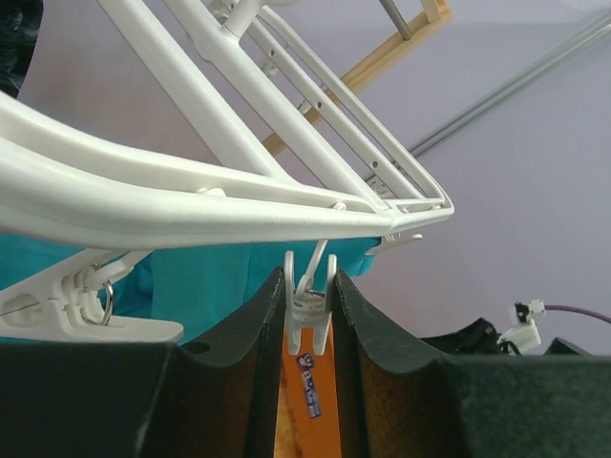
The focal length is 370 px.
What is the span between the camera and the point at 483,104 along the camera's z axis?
3.126 feet

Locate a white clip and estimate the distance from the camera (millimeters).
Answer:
[308,314], 147 millimeters

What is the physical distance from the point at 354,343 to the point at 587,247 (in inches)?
34.21

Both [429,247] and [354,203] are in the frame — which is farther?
[429,247]

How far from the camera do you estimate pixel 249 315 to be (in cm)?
9.7

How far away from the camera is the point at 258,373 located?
0.241ft

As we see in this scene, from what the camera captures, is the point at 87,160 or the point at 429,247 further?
the point at 429,247

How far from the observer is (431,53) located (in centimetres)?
79.5

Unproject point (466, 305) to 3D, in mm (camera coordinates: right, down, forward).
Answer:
(353, 169, 849)

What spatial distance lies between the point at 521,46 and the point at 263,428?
104.7cm

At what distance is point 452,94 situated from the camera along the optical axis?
2.995 feet

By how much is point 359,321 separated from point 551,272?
0.845 metres

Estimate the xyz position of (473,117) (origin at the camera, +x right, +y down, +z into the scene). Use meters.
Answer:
(0.419, -0.297, 0.962)

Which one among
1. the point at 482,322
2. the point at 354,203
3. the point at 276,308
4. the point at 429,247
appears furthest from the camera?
the point at 429,247

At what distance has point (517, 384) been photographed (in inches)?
1.25

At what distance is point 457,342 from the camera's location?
19.83 inches

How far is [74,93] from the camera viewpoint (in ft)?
2.090

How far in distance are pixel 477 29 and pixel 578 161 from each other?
14.22 inches
